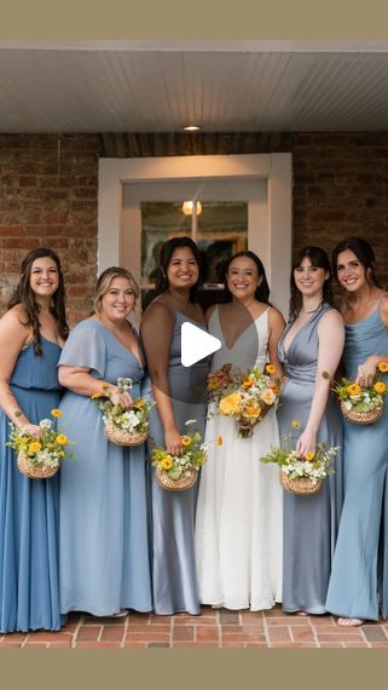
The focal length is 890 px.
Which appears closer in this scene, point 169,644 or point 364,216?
point 169,644

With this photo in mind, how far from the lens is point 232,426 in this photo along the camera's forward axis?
4.15 meters

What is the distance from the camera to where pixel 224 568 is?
416 cm

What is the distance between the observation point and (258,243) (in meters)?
5.85

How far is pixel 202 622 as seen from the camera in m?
4.00

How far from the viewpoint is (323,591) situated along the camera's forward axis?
13.5ft

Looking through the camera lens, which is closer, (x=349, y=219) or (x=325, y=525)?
(x=325, y=525)

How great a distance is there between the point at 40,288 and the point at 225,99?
5.61 ft

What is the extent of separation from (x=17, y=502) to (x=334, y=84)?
2.58 m

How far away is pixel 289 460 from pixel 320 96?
2.09 m

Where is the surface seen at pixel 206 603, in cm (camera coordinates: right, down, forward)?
(6, 121, 417)

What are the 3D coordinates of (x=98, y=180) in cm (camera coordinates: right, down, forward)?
(-62, -107, 580)

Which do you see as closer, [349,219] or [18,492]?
[18,492]

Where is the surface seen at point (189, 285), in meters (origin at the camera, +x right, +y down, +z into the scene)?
(-0.02, -0.28, 4.12)

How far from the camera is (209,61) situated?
4135mm

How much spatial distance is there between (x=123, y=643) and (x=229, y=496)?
32.2 inches

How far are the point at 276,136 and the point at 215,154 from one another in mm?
403

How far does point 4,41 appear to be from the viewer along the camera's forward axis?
3.70 metres

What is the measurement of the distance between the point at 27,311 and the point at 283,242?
2.25 metres

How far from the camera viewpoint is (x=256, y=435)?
413 cm

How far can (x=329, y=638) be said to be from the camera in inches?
151
